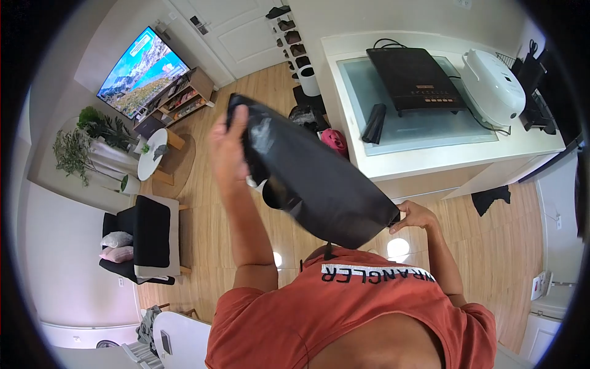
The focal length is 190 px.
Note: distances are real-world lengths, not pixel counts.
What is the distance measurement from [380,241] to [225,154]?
1232 millimetres

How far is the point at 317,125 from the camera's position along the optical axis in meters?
1.337

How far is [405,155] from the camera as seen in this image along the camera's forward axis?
451 millimetres

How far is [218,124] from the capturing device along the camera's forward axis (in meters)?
0.228

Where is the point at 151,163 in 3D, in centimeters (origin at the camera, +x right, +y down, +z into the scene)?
(-164.9, -34.4, 159.3)

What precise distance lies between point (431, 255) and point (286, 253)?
118.9 centimetres

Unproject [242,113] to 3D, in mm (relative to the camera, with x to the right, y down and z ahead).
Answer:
(-76, -108, 226)

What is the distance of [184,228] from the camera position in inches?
67.11

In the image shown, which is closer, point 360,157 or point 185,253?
point 360,157

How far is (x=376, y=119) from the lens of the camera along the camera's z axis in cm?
49.7

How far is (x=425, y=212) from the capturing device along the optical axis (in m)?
0.375

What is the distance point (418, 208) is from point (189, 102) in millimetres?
2617

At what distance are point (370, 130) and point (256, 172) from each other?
0.379m

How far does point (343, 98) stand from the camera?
575 millimetres

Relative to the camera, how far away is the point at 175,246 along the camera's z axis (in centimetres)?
144.0

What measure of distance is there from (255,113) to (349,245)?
318 mm

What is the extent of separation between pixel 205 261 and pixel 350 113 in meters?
1.698

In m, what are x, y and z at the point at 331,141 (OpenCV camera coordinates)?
(0.179, -0.306, 1.040)

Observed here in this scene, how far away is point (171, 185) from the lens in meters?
1.887
